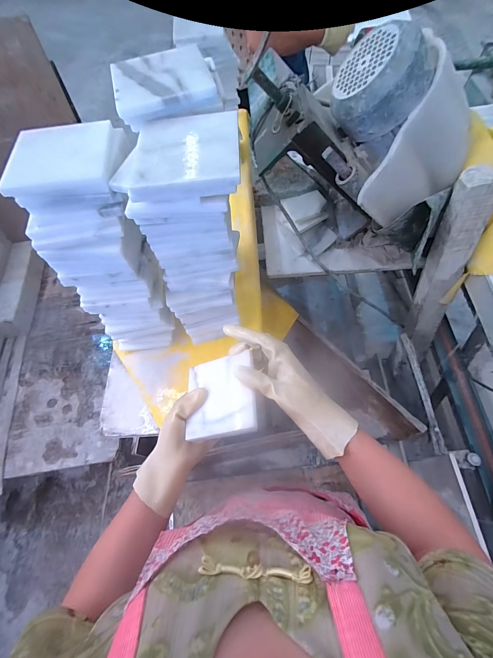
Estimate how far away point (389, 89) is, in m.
0.442
